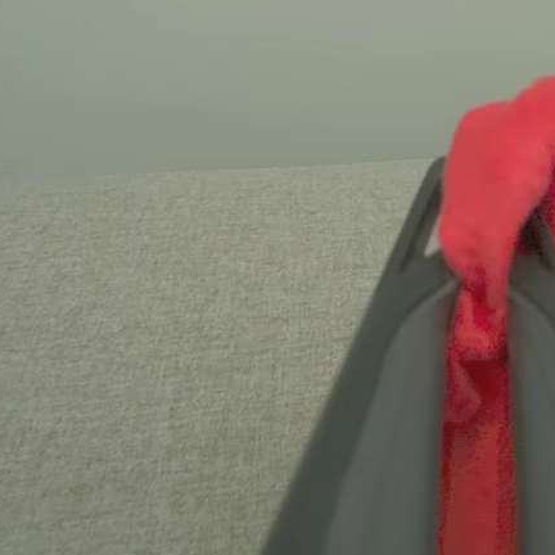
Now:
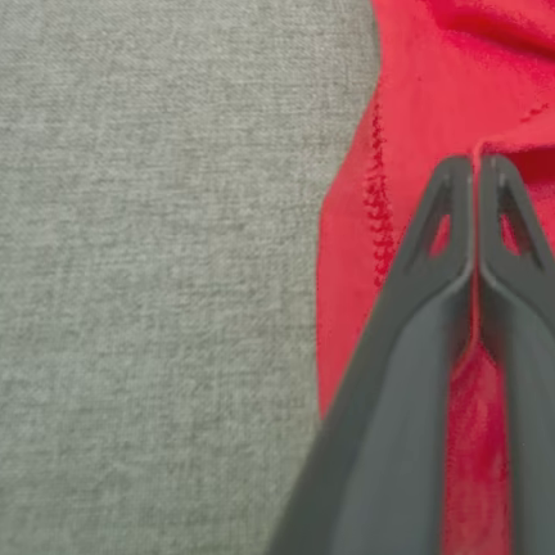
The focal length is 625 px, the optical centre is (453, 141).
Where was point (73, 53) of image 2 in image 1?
out of view
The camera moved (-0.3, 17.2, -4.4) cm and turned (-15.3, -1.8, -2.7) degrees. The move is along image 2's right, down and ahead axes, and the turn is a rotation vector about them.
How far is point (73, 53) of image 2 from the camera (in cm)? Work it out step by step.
Match in image 1: out of view, so can't triangulate
Depth ≈ 14.6 cm
